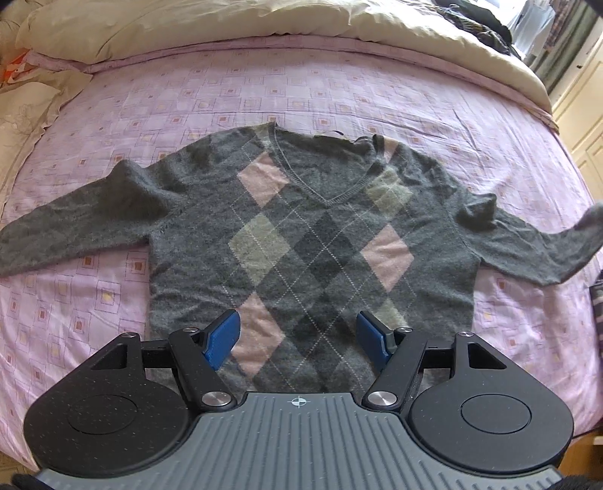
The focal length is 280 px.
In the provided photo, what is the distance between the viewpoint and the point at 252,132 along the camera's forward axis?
1.266 ft

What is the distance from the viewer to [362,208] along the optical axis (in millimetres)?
349

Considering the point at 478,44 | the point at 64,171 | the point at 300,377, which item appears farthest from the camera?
the point at 478,44

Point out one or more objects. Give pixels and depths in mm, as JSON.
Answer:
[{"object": "lilac bed sheet", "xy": [301, 94], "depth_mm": 445}, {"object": "rolled cream duvet", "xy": [225, 22], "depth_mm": 456}, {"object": "grey argyle sweater", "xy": [312, 241], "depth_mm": 324}]

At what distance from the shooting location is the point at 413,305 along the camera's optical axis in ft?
0.995

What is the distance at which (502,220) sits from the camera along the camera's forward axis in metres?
0.371

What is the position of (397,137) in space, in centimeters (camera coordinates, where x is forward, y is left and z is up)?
(42.3, -16.6, 19.4)

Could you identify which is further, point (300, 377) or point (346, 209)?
point (346, 209)

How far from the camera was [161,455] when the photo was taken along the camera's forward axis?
0.040 meters

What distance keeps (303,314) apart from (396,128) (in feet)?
1.160

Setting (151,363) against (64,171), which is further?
(64,171)

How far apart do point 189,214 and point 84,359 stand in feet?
0.742

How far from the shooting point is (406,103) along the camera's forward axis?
474mm

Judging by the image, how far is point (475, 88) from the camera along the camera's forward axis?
56.0cm

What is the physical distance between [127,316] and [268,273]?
17.3cm

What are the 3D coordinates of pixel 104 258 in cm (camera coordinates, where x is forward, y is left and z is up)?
(29.6, 24.6, -0.7)

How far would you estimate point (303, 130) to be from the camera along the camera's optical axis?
403 mm

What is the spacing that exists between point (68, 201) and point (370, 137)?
48.9 cm
